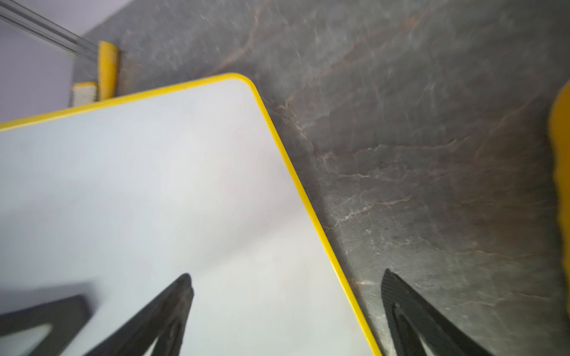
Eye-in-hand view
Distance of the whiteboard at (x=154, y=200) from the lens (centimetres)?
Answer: About 14.7 centimetres
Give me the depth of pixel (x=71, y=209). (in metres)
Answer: About 0.134 metres
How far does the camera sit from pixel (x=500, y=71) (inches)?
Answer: About 5.3 inches
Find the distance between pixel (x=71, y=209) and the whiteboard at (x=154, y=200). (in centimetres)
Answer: About 4.9 centimetres
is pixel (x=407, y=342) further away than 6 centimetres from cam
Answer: Yes
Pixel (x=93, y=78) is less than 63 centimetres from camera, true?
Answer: Yes
